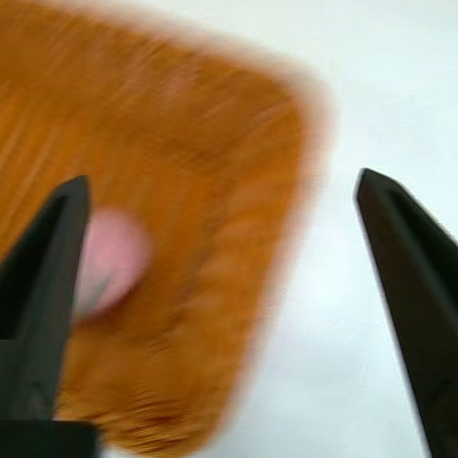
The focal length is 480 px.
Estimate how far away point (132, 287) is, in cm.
33.5
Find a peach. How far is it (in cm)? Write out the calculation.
Pixel: (110, 258)
Opposite edges: (105, 311), (124, 214)
Size in the image = √((124 − 105)² + (311 − 214)²) = 99 px
Real size ≈ 6.8 cm
Distance = focal length × real size ÷ size in the image = 480 × 6.8 ÷ 99 = 33.0 cm
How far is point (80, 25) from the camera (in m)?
0.294
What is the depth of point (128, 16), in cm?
38.6
